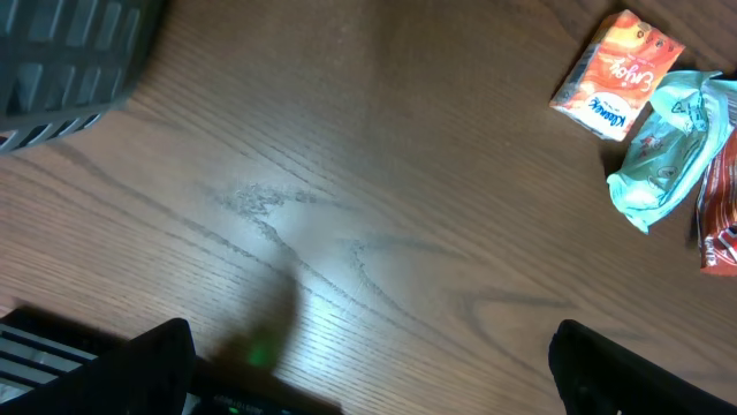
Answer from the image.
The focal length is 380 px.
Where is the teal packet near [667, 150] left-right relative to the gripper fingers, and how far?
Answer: Right by 0.220 m
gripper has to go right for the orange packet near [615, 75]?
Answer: Yes
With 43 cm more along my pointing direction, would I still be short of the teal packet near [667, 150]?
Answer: No
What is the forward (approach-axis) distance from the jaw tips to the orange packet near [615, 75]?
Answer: About 0.199 m
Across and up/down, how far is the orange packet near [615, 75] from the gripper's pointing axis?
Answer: Right by 0.169 m and up by 0.042 m
